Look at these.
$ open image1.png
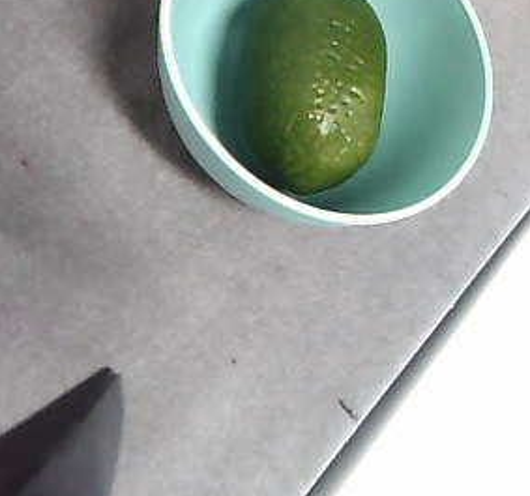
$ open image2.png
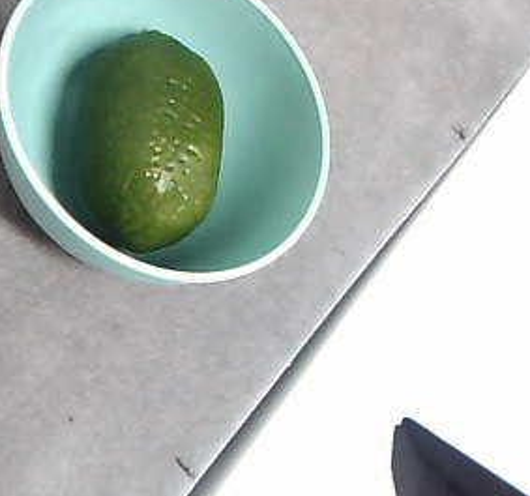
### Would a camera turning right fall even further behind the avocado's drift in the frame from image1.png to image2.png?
yes

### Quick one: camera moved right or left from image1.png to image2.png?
right

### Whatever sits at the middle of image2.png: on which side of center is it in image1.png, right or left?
right

